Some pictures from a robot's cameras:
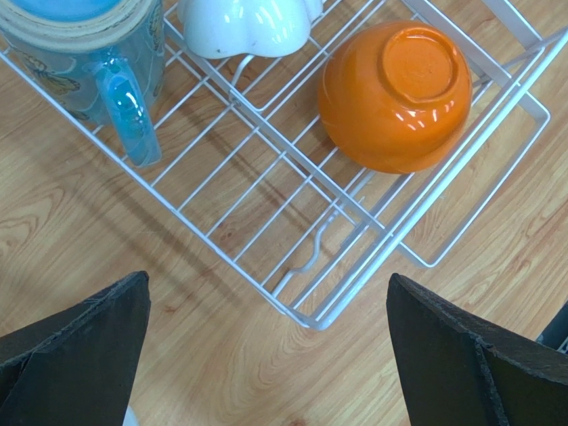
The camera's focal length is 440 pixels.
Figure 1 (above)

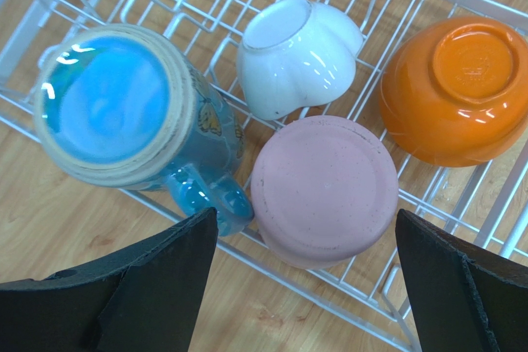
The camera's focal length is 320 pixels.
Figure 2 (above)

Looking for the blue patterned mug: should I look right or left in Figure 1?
Left.
